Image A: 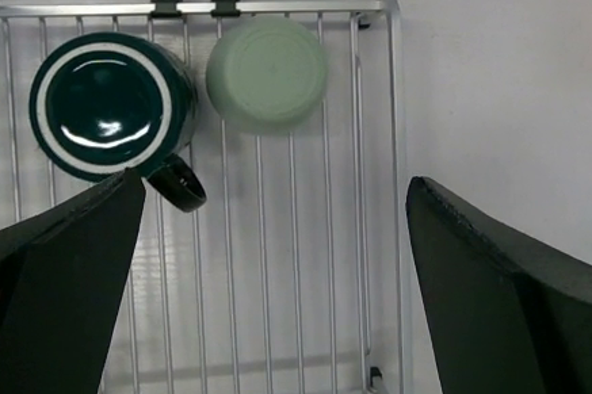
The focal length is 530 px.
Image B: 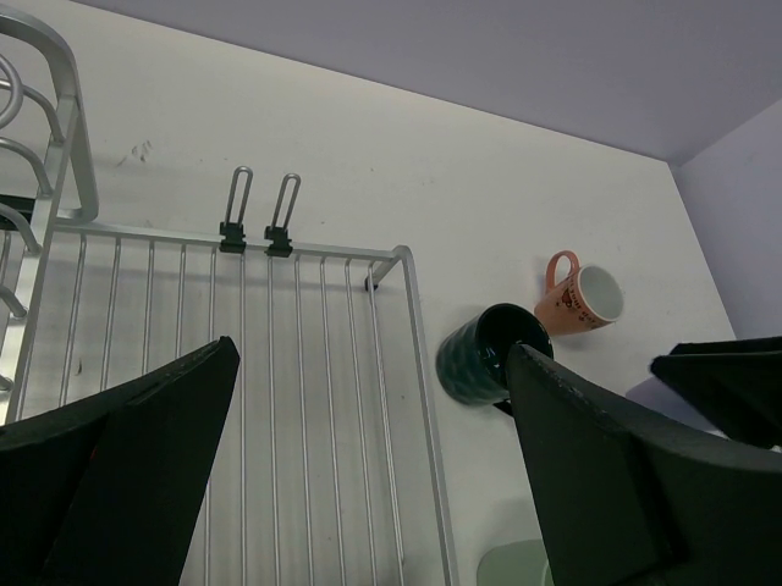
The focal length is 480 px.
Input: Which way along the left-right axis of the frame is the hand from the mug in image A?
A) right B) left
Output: A
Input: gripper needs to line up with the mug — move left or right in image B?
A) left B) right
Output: B
